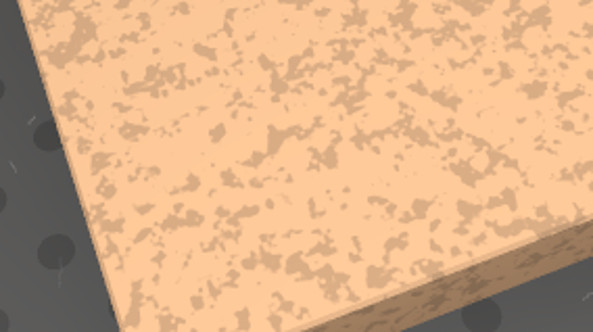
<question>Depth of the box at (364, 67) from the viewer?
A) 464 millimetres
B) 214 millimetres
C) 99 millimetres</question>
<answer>B) 214 millimetres</answer>
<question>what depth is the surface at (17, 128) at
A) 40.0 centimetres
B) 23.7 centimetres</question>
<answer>B) 23.7 centimetres</answer>
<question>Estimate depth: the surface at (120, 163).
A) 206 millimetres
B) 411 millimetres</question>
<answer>A) 206 millimetres</answer>
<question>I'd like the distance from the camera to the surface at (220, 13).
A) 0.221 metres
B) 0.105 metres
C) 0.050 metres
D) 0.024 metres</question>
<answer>A) 0.221 metres</answer>
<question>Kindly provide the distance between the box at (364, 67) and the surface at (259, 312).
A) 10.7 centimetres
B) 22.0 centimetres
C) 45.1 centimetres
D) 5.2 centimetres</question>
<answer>D) 5.2 centimetres</answer>
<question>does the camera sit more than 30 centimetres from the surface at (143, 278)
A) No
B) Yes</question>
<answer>A) No</answer>
